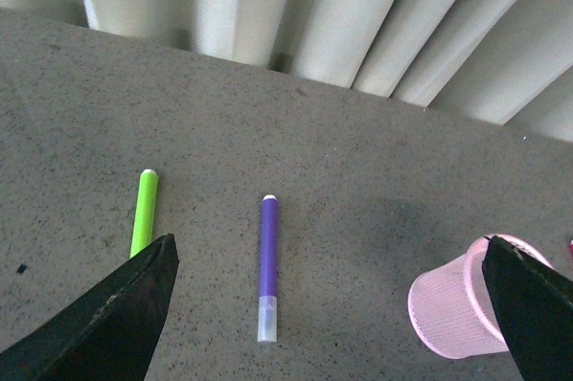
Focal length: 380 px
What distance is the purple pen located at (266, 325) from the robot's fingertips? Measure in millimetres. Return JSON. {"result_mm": 238}
